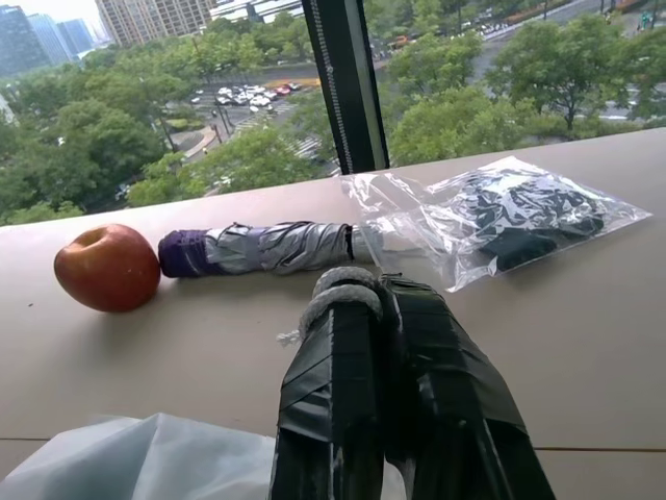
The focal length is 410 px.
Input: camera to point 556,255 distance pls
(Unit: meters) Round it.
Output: approximately 0.30 meters
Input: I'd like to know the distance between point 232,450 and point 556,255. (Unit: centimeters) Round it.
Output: approximately 26 centimeters
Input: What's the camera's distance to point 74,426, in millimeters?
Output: approximately 293 millimeters
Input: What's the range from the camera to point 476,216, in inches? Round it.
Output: approximately 13 inches
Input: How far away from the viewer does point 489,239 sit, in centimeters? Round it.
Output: approximately 30 centimeters
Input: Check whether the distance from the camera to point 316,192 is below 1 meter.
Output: yes
